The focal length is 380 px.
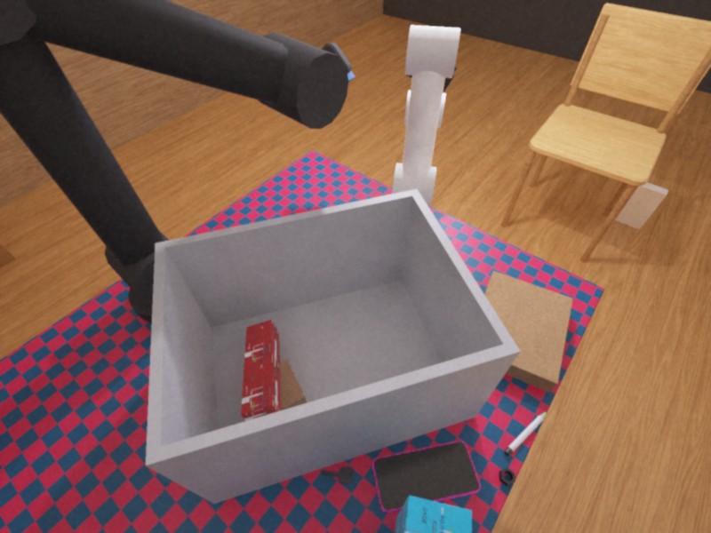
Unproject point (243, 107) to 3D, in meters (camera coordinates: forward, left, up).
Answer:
(2.665, 0.775, 1.103)

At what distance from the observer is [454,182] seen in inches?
83.38

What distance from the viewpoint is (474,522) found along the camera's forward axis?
512mm

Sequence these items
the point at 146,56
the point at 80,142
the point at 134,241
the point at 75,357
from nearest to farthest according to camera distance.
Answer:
the point at 146,56, the point at 80,142, the point at 134,241, the point at 75,357

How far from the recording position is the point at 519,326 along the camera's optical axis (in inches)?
26.13

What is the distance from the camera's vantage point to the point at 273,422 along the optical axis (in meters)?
0.38

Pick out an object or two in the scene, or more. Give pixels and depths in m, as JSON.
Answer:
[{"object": "phone", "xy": [425, 475], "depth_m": 0.541}, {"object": "box", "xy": [531, 327], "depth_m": 0.662}, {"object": "pen", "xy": [524, 434], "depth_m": 0.575}]

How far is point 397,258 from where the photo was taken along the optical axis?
715 mm

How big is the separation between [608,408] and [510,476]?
1.03 meters

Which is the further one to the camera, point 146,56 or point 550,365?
point 550,365

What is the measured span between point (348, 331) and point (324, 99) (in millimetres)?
389

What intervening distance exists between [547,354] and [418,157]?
414 mm

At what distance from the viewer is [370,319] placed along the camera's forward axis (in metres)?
0.71

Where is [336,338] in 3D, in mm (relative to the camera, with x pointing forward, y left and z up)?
(688, 34, -130)

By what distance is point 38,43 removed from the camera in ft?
1.32

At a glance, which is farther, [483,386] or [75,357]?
[75,357]

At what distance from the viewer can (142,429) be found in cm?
59.3

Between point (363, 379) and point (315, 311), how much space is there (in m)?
0.16
